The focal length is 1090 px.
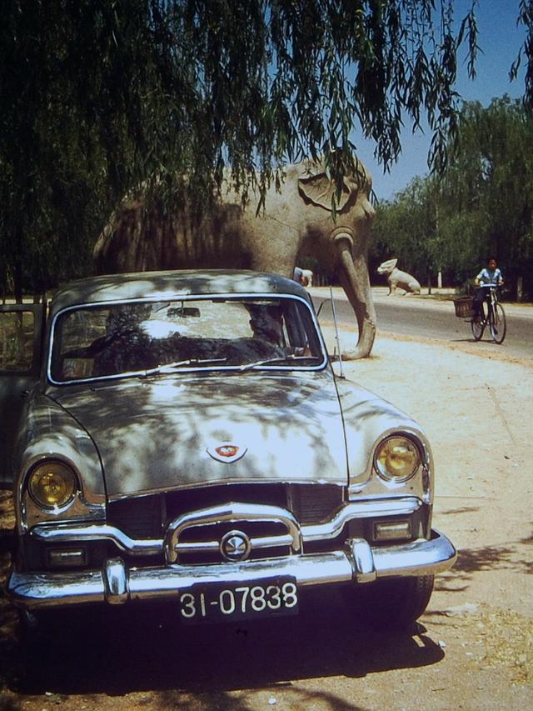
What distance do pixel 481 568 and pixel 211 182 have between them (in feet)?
14.1

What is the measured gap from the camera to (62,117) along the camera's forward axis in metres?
8.70

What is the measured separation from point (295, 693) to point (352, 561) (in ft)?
1.86

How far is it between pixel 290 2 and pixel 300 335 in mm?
1940

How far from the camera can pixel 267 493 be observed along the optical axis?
14.9 feet

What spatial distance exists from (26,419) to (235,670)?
58.5 inches

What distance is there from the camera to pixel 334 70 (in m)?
6.29

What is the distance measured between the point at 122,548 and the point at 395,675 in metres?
1.24

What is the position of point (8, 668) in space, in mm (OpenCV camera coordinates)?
(-1112, 1347, 4699)

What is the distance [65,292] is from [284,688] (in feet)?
8.92

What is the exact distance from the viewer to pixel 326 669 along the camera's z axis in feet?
15.1

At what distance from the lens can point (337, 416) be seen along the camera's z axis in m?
4.85

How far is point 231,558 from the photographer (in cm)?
438

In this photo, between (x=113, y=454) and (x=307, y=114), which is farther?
(x=307, y=114)

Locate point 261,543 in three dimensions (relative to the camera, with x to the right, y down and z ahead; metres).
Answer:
(-0.02, 0.76, 4.41)

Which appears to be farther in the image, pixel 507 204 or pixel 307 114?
pixel 507 204

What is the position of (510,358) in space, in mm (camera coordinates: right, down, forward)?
(3969, 54, 17750)

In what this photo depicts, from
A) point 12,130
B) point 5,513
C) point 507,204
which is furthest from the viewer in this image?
point 507,204

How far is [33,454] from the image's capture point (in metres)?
4.40

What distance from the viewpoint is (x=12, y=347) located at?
659 centimetres

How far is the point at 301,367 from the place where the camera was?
5.83 meters

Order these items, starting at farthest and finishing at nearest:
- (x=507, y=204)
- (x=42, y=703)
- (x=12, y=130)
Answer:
(x=507, y=204) > (x=12, y=130) > (x=42, y=703)
